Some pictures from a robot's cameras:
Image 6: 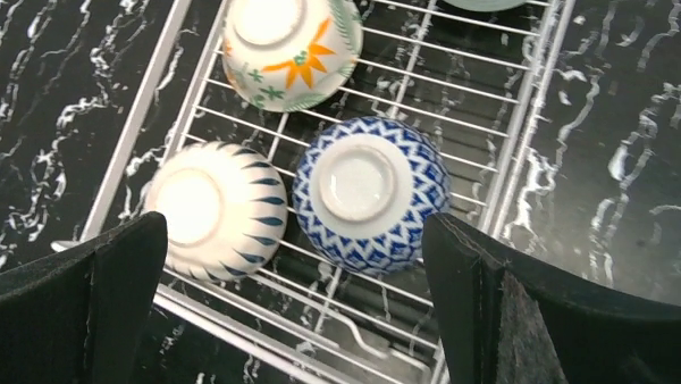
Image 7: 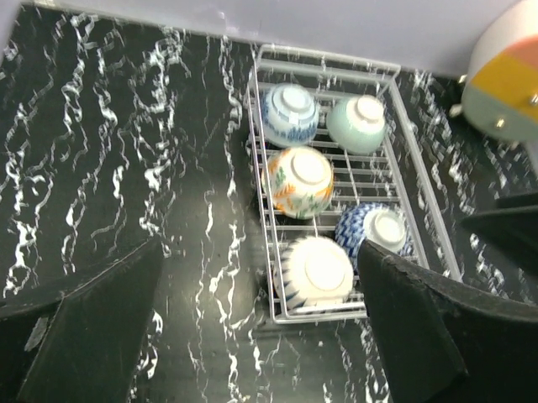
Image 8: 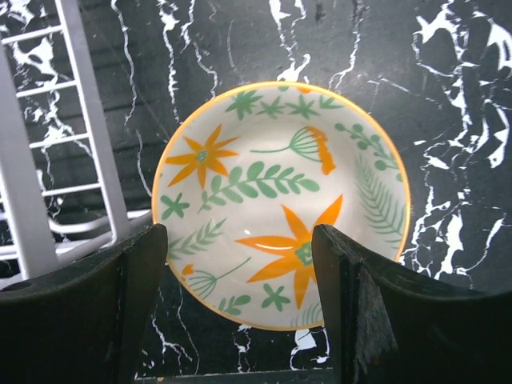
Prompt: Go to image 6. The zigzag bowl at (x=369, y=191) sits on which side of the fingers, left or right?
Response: right

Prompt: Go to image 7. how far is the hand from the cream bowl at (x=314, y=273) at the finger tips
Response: 11.1 in

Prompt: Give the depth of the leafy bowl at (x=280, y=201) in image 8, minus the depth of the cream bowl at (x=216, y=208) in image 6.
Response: -4.7 in

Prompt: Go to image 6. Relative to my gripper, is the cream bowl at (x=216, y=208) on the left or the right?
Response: left

